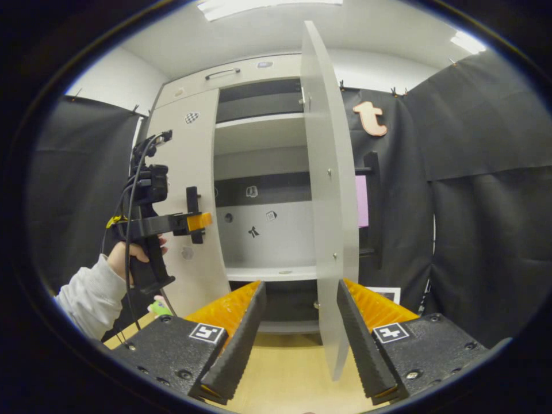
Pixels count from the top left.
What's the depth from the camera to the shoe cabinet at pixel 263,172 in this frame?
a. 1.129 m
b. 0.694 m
b
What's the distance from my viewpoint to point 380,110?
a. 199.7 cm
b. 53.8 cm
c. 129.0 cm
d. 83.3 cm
d
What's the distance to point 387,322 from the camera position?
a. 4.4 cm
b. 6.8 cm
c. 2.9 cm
b
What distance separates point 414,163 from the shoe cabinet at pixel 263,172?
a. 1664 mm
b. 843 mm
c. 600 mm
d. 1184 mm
b
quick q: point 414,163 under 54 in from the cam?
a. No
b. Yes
b
